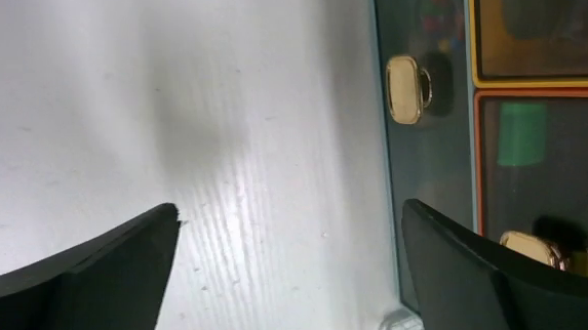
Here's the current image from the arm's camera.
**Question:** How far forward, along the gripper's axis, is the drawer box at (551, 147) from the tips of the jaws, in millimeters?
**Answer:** approx. 31 mm

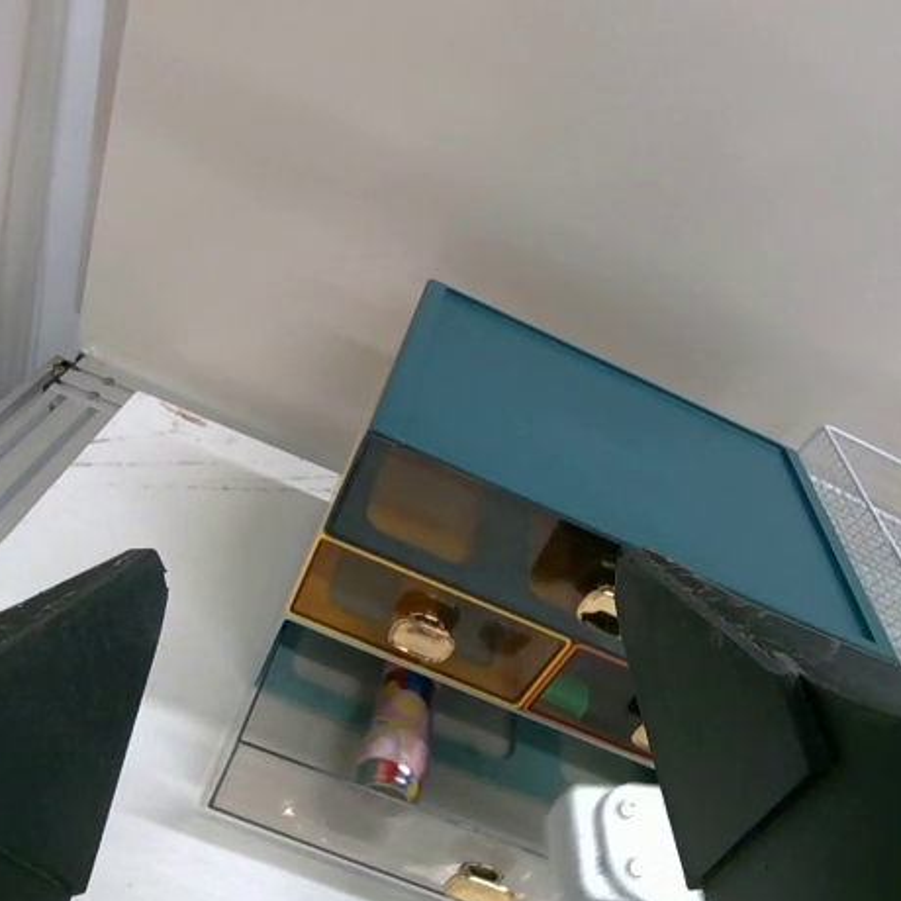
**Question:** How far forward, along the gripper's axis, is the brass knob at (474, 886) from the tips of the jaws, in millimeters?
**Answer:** approx. 11 mm

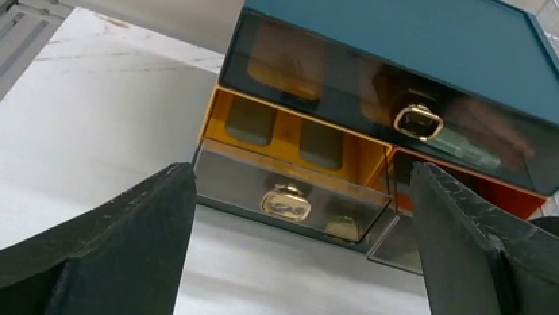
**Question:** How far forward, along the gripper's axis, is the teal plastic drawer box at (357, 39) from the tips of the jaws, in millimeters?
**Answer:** approx. 228 mm

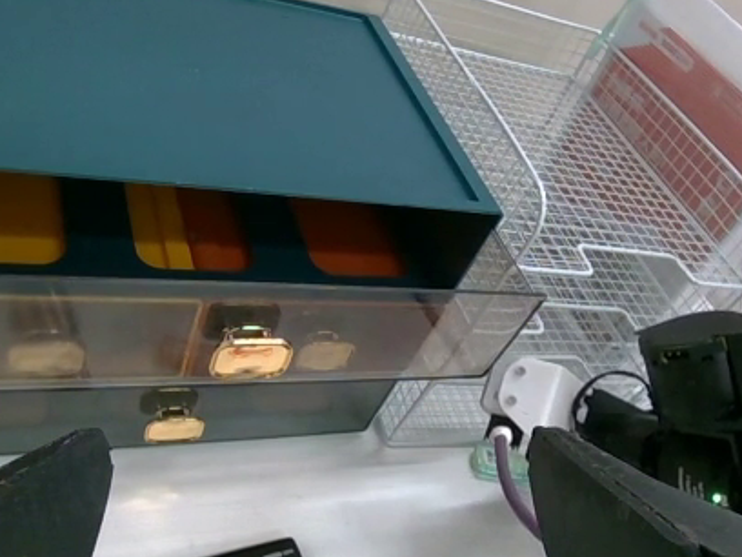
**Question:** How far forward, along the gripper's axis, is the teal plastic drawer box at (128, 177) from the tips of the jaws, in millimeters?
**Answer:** approx. 190 mm

